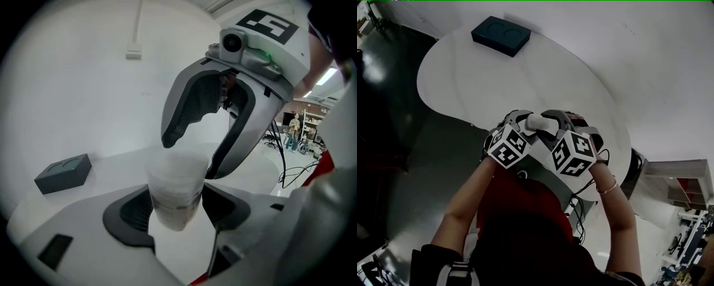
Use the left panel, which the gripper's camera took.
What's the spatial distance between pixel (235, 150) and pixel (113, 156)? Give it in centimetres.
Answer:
53.0cm.
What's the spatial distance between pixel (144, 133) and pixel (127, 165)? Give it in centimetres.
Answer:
21.9cm.
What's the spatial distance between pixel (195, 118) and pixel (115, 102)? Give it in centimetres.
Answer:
46.1cm.
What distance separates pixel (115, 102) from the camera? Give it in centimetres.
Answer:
35.7cm.
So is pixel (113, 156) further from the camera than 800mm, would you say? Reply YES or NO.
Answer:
NO.
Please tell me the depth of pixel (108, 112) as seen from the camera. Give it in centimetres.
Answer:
35.1cm.
